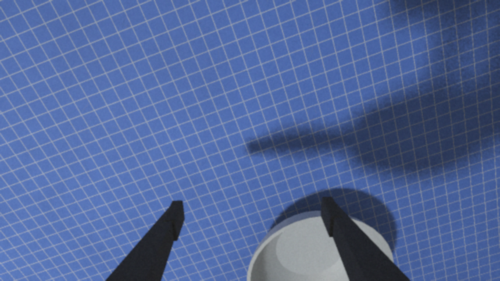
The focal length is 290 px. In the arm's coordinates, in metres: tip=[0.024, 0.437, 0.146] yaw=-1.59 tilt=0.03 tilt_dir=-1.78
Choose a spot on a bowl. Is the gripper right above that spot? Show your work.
Bowl: pixel (303, 251)
Where the gripper would land: (247, 149)
Offset right in the image ~ 0.052 m
Offset up in the image ~ -0.109 m
Image right, in the arm's axes = (cos(yaw), sin(yaw)) = (cos(-1.59), sin(-1.59)) = (-0.019, -1.000)
Image up, in the arm's axes = (-sin(yaw), cos(yaw)) = (1.000, -0.019)
Move = offset right * image right + offset up * image up = 0.052 * (-0.019, -1.000) + (-0.109) * (1.000, -0.019) = (-0.110, -0.050) m
New position = tip + move = (0.024, 0.437) + (-0.110, -0.050) = (-0.086, 0.387) m
Distance to move = sqrt((-0.110)**2 + (-0.050)**2) = 0.121 m
Lined up (within 0.02 m)? 0.121 >= 0.02, so no
